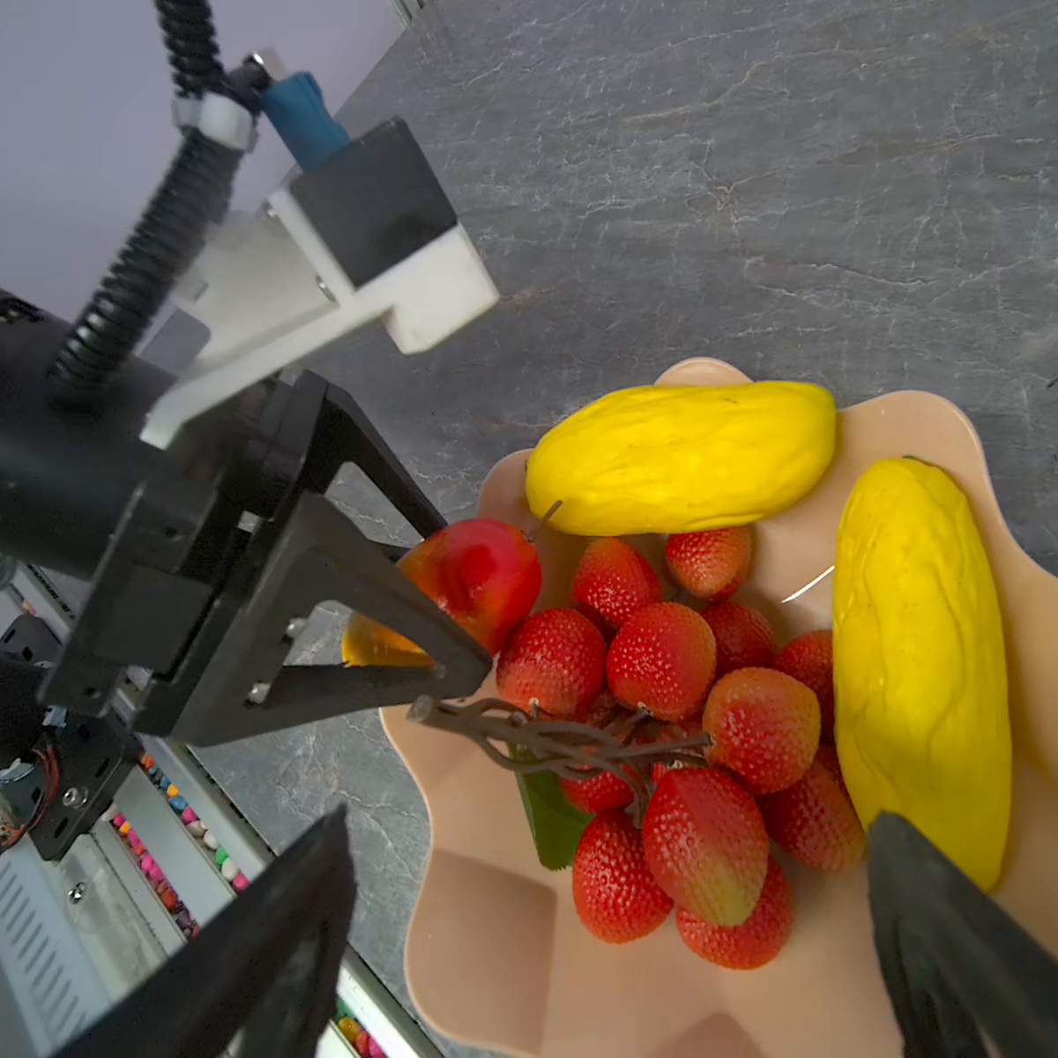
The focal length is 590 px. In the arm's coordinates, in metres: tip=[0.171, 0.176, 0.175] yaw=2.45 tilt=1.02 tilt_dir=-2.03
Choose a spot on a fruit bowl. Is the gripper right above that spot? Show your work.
Fruit bowl: pixel (520, 986)
Going straight down, the gripper lands at: (706, 853)
Offset right in the picture ≈ -0.071 m
Offset up in the picture ≈ -0.035 m
Picture right, in the arm's axes = (cos(yaw), sin(yaw)) = (cos(2.45), sin(2.45)) = (-0.770, 0.638)
Picture up, in the arm's axes = (-sin(yaw), cos(yaw)) = (-0.638, -0.770)
Move = offset right × picture right + offset up × picture up = -0.071 × (-0.770, 0.638) + (-0.035) × (-0.638, -0.770) = (0.077, -0.018) m
Goal = tip + move = (0.171, 0.176) + (0.077, -0.018) = (0.248, 0.158) m
Length of the move = √(0.077² + (-0.018)²) = 0.079 m
Lined up (within 0.02 m)? 0.079 ≥ 0.02, so no
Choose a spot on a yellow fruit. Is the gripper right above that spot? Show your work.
Yellow fruit: pixel (920, 637)
Going straight down, the gripper lands at: (706, 853)
Offset right in the picture ≈ 0.067 m
Offset up in the picture ≈ 0.051 m
Picture right, in the arm's axes = (cos(yaw), sin(yaw)) = (cos(2.45), sin(2.45)) = (-0.770, 0.638)
Picture up, in the arm's axes = (-sin(yaw), cos(yaw)) = (-0.638, -0.770)
Move = offset right × picture right + offset up × picture up = 0.067 × (-0.770, 0.638) + 0.051 × (-0.638, -0.770) = (-0.084, 0.003) m
Goal = tip + move = (0.171, 0.176) + (-0.084, 0.003) = (0.087, 0.179) m
Length of the move = √((-0.084)² + 0.003²) = 0.084 m
Lined up (within 0.02 m)? 0.084 ≥ 0.02, so no
